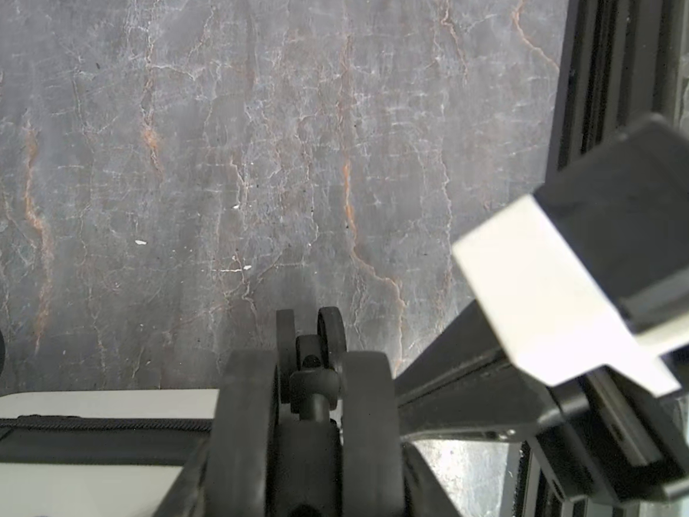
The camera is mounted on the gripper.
<question>How far off is the surface at (332, 173) from whoever took this picture? Report lengths in centimetres. Roughly is fine.</question>
<answer>about 34 cm</answer>
<question>How far off is the surface at (385, 326) from whoever took this picture? Report lengths in centimetres. Roughly is fine.</question>
<answer>about 32 cm</answer>
<question>How far off is the black twin wheel at (370, 437) from whoever took this picture? Report lengths in centimetres. Roughly is fine.</question>
<answer>about 8 cm</answer>
<question>How far off is the surface at (549, 39) from whoever took this picture? Report lengths in centimetres. Roughly is fine.</question>
<answer>about 39 cm</answer>
<question>How far off is the surface at (534, 42) from whoever took this picture? Report lengths in centimetres. Roughly is fine.</question>
<answer>about 38 cm</answer>
<question>How far off is the surface at (217, 26) from whoever took this picture? Report lengths in centimetres. Roughly is fine.</question>
<answer>about 34 cm</answer>
<question>how far away is the surface at (399, 80) from the camera in this shot
Report lengths in centimetres. Roughly is fine.</question>
<answer>about 36 cm</answer>
<question>Are the camera and the surface at (334, 88) separated by more than 20 cm? (Y/N)</question>
<answer>Y</answer>
